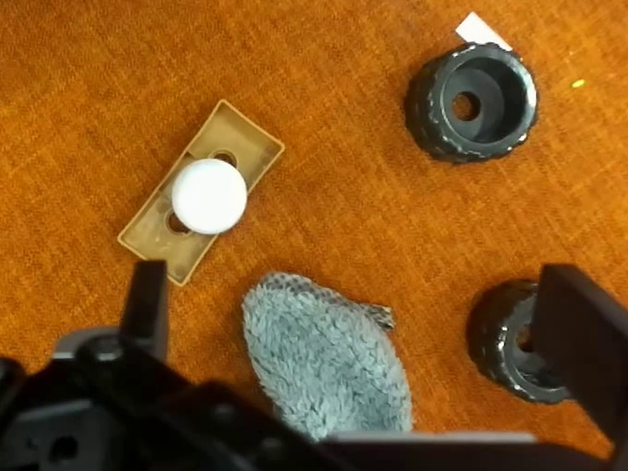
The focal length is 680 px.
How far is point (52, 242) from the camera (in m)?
0.347
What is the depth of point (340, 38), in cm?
36.0
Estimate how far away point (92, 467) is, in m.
0.116
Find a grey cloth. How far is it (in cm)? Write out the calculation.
Location: (325, 359)
Endpoints: (250, 361), (393, 346)
Apparent size = √((393 - 250)² + (361 - 346)²) = 144 px
Actual size ≈ 6.8 cm
Depth = focal length · actual size / apparent size = 680 · 6.8 / 144 = 32.1 cm
